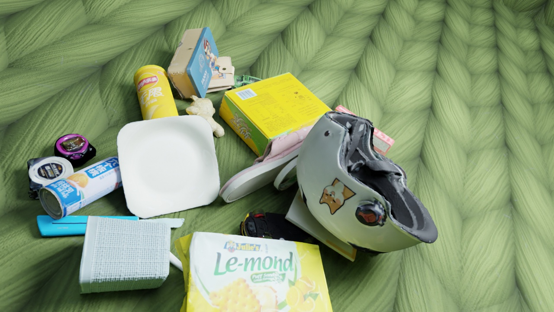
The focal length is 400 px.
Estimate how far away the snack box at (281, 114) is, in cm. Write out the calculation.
Endpoints: (233, 129), (305, 86)
Real size ≈ 19.1 cm
Size in the image = sqrt((305 - 233)^2 + (129 - 86)^2) = 84 px
Depth = focal length * real size / size in the image = 400 * 19.1 / 84 = 91.0 cm
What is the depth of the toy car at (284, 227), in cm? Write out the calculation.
Endpoints: (239, 232), (319, 241)
Real size ≈ 14.2 cm
Size in the image = sqrt((319 - 239)^2 + (241 - 232)^2) = 81 px
Depth = focal length * real size / size in the image = 400 * 14.2 / 81 = 70.1 cm
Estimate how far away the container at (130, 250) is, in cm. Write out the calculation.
Endpoints: (82, 254), (169, 254)
Real size ≈ 12.3 cm
Size in the image = 169 - 82 = 87 px
Depth = focal length * real size / size in the image = 400 * 12.3 / 87 = 56.6 cm
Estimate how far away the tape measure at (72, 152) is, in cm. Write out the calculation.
Endpoints: (54, 150), (96, 150)
Real size ≈ 7.3 cm
Size in the image = 96 - 54 = 42 px
Depth = focal length * real size / size in the image = 400 * 7.3 / 42 = 69.5 cm
